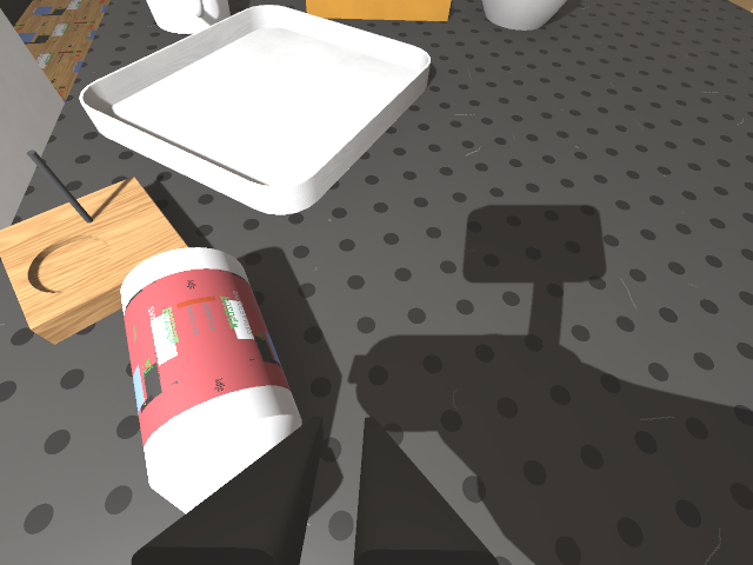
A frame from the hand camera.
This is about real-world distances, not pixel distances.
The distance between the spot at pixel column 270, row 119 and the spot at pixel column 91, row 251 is 19.4 centimeters.
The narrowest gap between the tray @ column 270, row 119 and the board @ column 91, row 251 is 3.3 centimeters.
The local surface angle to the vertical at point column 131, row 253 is 90°.
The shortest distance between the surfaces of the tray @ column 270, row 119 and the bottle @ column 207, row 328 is 7.5 centimeters.
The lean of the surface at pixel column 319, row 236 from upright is 90°.
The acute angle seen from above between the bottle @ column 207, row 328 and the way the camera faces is 31°.
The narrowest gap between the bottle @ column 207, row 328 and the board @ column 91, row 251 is 3.1 centimeters.
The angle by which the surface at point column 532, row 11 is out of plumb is 27°.
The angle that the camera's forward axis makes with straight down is 35°.
